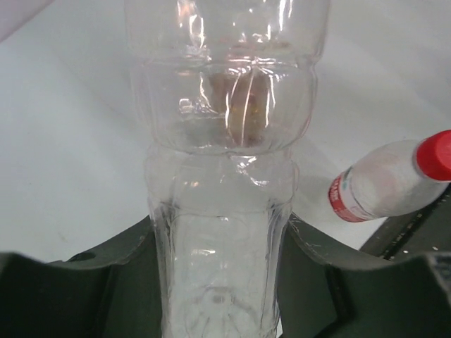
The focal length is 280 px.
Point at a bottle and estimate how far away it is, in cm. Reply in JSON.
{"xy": [403, 175], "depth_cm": 20.9}
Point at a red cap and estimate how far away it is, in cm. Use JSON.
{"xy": [434, 151], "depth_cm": 17.5}
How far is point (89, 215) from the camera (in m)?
0.42
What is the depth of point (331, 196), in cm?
34.0
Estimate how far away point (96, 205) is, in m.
0.42
